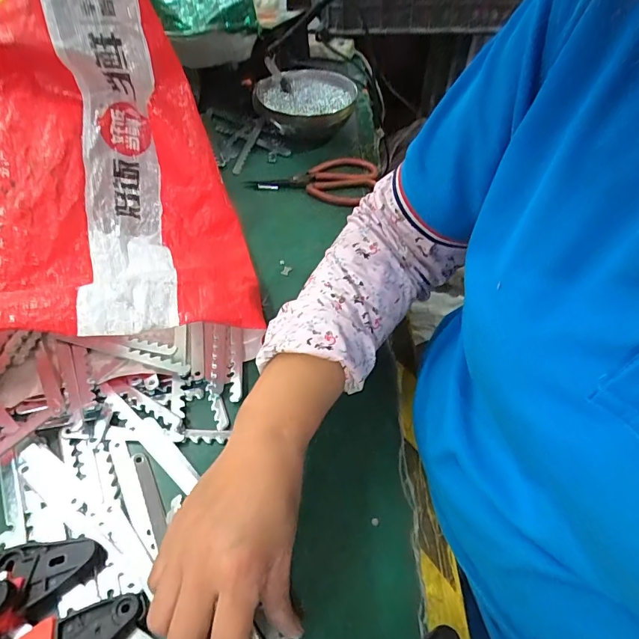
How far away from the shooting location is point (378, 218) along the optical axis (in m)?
0.35

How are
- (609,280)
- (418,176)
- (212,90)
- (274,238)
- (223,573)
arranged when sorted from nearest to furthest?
1. (609,280)
2. (223,573)
3. (418,176)
4. (274,238)
5. (212,90)

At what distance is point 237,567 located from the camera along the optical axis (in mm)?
233

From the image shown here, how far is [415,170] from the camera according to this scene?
328 millimetres

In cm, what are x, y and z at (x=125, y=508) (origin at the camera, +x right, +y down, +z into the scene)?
(-15.0, 14.6, 32.8)

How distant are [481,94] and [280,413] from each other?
248 millimetres

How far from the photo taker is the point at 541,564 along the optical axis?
0.24 meters

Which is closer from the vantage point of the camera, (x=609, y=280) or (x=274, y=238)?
(x=609, y=280)

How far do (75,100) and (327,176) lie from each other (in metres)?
0.30

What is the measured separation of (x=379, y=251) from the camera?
0.34 metres

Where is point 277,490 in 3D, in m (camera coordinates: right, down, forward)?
(-0.026, 0.106, 0.264)

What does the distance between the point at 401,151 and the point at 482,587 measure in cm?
104.8

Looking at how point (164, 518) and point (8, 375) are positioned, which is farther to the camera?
point (8, 375)

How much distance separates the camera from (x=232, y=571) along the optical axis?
23.2 cm

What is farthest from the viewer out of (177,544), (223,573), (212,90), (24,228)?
(212,90)

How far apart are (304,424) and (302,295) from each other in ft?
0.35

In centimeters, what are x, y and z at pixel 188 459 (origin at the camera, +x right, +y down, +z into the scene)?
(-10.9, 11.7, 35.2)

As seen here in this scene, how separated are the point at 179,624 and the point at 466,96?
367mm

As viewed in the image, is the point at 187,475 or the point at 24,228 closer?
the point at 187,475

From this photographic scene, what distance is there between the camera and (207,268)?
0.43m

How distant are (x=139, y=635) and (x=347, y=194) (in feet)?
1.66

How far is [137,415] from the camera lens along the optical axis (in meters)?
0.37

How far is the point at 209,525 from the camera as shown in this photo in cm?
24.8
